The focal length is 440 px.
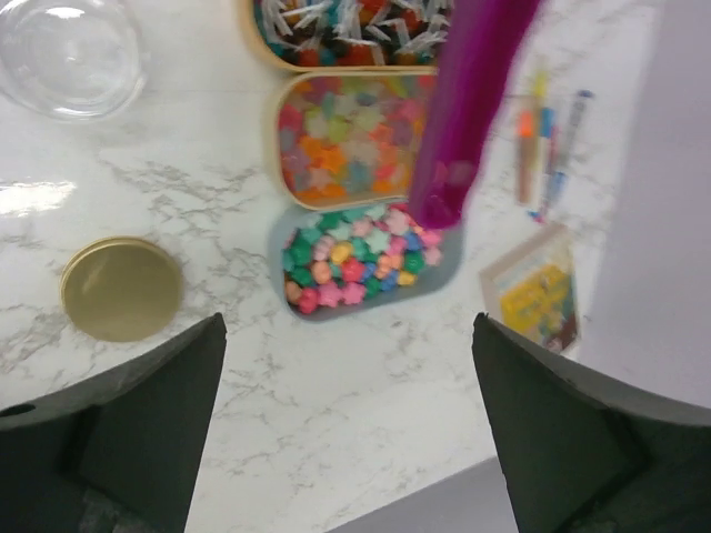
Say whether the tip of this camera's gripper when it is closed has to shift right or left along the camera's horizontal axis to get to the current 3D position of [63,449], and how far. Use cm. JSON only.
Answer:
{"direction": "left", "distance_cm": 4.3}

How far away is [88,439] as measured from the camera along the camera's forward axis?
0.238 ft

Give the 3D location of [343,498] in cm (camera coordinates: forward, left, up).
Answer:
(54.0, 1.2, -28.8)

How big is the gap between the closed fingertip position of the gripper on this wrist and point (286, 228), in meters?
0.227

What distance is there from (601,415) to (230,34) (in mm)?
338

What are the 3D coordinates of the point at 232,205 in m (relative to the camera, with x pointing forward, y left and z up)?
(0.358, 0.100, 0.051)

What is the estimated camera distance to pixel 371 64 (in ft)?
1.135

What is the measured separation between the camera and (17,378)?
0.327 m

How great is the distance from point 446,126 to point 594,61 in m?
0.452

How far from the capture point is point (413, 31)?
0.356 metres

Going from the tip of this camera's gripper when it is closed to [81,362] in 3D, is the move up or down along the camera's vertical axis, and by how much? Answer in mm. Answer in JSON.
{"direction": "down", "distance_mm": 55}

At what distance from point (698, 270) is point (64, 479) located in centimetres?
63.8

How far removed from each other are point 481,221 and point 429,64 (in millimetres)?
187

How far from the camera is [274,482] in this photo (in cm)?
47.9

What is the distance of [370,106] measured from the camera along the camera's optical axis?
359 mm

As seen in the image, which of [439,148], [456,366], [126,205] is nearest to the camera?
[439,148]

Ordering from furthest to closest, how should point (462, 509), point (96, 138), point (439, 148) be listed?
point (462, 509)
point (96, 138)
point (439, 148)

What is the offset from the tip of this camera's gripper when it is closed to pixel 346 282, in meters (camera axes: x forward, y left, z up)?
(0.255, 0.005, 0.007)

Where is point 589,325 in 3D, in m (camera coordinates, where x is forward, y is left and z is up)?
(0.654, -0.357, -0.088)

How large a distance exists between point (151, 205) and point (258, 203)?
8.3 cm

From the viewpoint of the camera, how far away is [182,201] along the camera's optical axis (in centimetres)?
33.9

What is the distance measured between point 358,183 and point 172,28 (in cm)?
17.9

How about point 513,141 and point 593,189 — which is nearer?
point 513,141

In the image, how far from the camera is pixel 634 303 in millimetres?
586

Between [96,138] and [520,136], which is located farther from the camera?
[520,136]

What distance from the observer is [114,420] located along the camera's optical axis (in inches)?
3.16
